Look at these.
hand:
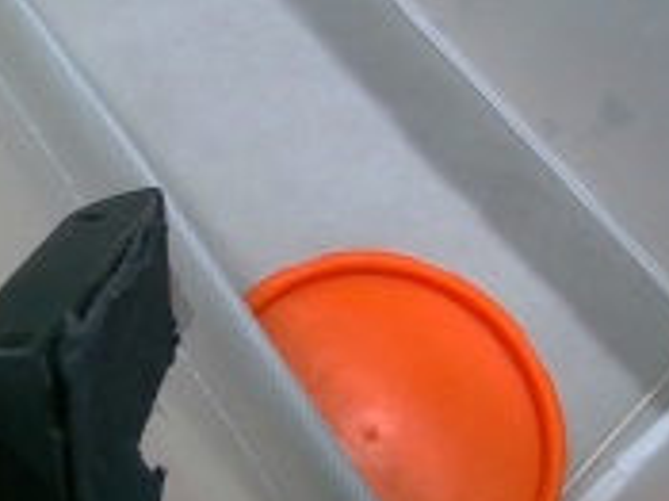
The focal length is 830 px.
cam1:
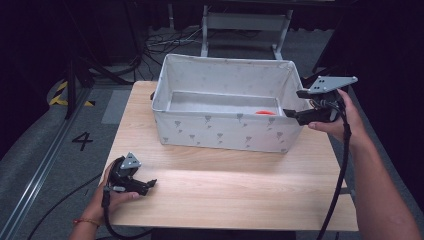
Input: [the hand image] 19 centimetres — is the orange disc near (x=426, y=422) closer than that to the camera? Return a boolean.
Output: false
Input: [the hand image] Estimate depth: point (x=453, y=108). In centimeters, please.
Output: Its depth is about 44.4 centimetres.
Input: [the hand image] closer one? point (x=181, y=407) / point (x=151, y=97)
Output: That would be point (x=181, y=407).
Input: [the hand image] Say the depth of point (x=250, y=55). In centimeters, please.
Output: It's about 43.0 centimetres away.
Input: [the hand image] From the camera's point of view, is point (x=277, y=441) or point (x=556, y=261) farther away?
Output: Point (x=556, y=261) is further away.
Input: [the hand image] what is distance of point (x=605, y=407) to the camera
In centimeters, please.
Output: The camera is 37.9 centimetres from point (x=605, y=407).
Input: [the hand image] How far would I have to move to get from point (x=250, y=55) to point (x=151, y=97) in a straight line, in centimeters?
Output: My estimate is 5.9 centimetres.
